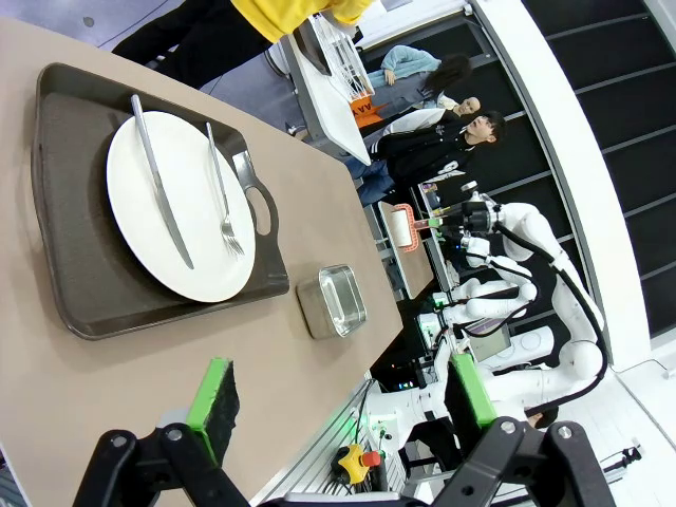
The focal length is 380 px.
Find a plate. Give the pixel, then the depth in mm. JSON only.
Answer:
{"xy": [174, 211], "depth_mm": 430}

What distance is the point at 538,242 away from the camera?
964 mm

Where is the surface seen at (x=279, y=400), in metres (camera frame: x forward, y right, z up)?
(0.515, -0.081, -0.200)

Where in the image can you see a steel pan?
(333,301)

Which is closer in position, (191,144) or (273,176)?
(191,144)

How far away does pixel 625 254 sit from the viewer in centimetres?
357.5

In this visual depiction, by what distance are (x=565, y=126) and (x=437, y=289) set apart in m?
2.570

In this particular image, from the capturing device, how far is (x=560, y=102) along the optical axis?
12.349ft

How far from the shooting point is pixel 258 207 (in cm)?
64.8

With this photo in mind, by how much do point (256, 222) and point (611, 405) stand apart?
4036 mm

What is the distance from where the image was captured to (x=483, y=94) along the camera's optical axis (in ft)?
13.957

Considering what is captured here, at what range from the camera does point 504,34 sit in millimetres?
3937

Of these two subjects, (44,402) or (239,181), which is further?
(239,181)

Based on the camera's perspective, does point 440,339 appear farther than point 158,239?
Yes

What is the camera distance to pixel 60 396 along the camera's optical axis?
24.1 cm

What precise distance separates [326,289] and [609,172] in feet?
14.632

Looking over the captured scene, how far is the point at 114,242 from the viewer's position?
341 millimetres

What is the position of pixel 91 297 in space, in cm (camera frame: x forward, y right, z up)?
(29.9, -22.3, -3.4)

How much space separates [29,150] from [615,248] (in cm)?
486.3
